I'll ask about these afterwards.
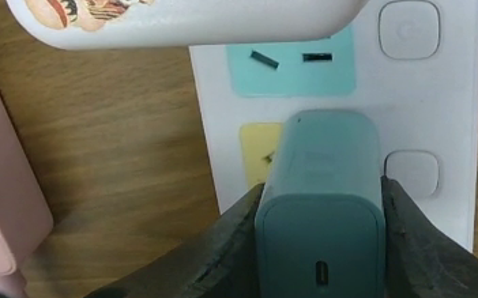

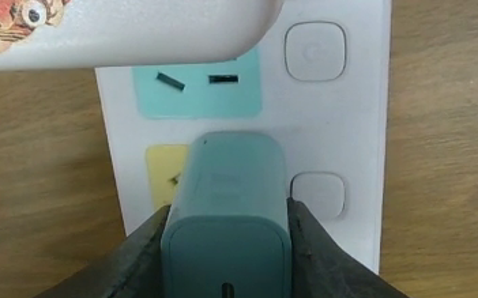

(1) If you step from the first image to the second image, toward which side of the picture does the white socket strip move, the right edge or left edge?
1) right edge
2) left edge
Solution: 2)
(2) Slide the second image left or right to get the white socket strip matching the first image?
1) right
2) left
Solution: 1)
